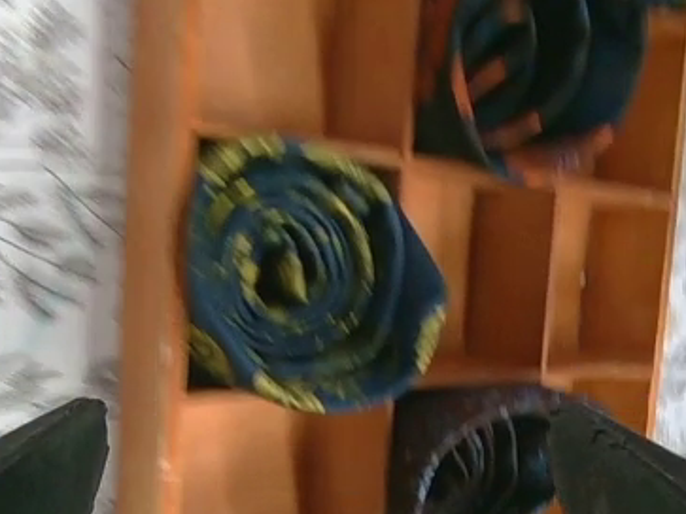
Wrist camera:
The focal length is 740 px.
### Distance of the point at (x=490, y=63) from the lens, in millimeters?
about 285 mm

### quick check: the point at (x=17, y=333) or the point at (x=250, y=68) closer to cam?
the point at (x=17, y=333)

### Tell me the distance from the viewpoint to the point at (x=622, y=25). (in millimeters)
about 294 mm

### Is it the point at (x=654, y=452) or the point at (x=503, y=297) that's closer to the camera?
the point at (x=654, y=452)

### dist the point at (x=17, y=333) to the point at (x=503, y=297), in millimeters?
about 204 mm

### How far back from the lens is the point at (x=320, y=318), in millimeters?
about 259 mm

